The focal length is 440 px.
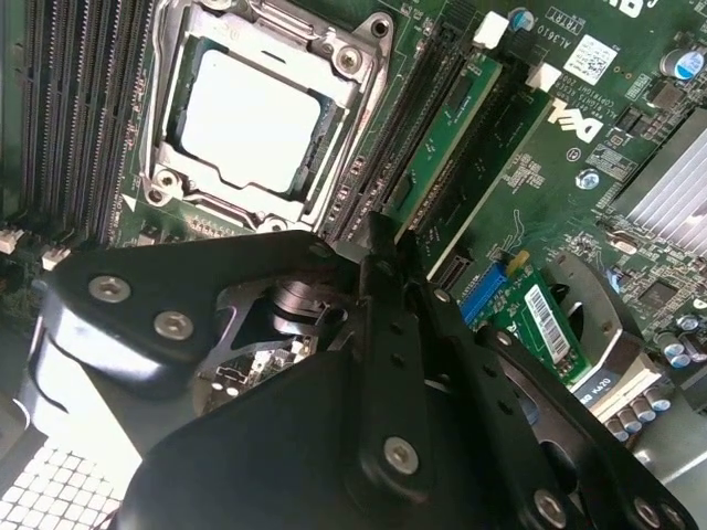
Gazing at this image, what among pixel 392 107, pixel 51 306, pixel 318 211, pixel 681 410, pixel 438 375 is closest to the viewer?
pixel 51 306

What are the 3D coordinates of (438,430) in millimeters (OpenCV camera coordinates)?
(16, 32, 83)

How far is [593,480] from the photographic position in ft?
0.290

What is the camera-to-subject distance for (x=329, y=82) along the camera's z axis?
0.147 metres

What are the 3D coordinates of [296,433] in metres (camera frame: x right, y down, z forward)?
(-0.009, 0.027, 0.069)

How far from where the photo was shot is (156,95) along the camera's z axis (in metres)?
0.156

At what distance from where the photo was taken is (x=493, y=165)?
13.8cm

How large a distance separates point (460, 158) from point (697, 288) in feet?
0.394

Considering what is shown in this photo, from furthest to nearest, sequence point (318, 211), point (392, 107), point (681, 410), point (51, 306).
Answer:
point (681, 410)
point (318, 211)
point (392, 107)
point (51, 306)

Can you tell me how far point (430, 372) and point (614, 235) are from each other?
0.380 feet

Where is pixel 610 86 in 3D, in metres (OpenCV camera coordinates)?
(0.087, -0.059, 0.146)

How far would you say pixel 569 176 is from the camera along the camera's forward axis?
16.3cm

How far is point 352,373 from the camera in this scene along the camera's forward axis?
0.084 meters

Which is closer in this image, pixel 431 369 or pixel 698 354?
pixel 431 369

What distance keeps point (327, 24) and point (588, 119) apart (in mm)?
95

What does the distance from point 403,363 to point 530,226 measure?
114 millimetres

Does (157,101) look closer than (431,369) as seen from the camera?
No

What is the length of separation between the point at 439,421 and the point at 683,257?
0.154 meters

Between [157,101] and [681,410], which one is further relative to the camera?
[681,410]

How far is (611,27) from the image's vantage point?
0.137 meters

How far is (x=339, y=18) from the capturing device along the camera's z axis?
141 millimetres

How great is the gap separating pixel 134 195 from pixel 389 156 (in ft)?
0.352

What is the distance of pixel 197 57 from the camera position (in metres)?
0.147
